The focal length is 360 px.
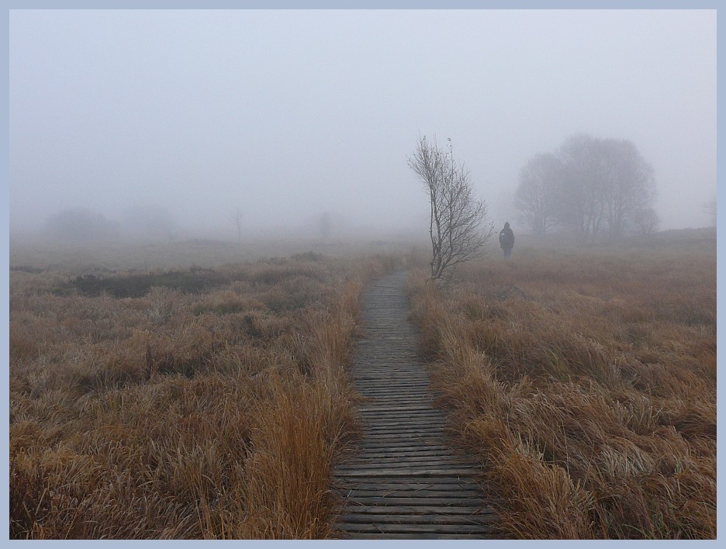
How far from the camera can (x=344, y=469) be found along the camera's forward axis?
11.0ft

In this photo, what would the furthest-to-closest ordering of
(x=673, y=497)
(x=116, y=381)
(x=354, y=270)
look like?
1. (x=354, y=270)
2. (x=116, y=381)
3. (x=673, y=497)

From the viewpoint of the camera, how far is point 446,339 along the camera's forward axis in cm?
595

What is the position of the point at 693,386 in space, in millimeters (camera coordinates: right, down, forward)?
(4044, 1370, 4395)

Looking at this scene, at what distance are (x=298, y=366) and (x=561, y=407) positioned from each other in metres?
3.55

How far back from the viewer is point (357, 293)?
11.1m

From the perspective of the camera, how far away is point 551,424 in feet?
11.9

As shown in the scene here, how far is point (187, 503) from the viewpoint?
9.64ft

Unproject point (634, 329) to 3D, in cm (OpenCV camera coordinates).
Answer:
(555, 112, 733)

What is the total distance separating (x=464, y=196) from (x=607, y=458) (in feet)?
37.7

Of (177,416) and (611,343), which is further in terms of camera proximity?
(611,343)

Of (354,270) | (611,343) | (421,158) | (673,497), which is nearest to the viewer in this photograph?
(673,497)

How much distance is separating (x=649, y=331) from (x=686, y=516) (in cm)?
590

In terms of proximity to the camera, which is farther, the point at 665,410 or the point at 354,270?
the point at 354,270

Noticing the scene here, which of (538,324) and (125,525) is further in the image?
(538,324)

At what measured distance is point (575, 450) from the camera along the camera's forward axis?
315 centimetres

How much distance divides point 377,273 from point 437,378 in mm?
12367

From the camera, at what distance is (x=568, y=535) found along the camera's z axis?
7.64 ft

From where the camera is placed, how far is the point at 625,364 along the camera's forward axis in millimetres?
5230

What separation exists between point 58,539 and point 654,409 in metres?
5.46

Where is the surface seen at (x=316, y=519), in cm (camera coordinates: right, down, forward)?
(-32, 167, 245)

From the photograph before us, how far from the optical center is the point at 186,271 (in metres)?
17.4

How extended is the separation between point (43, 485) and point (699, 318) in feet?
37.9
